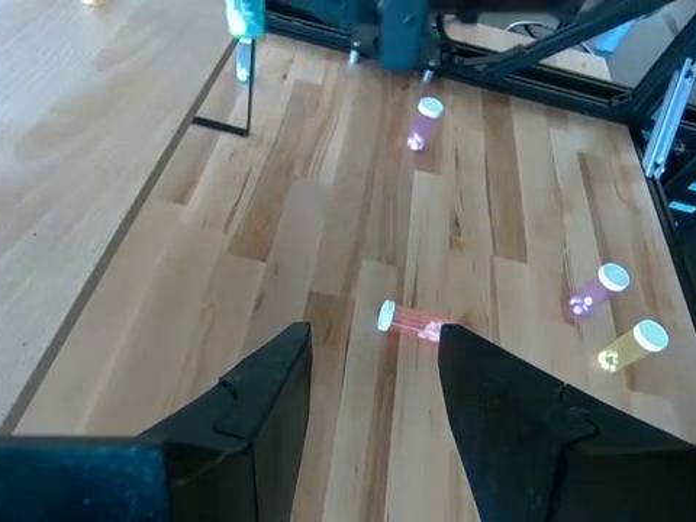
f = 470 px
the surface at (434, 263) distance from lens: 47.7 centimetres
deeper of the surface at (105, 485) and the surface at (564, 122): the surface at (564, 122)
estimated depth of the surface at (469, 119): 62.5 centimetres
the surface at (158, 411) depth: 34.6 centimetres
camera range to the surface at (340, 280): 44.3 centimetres
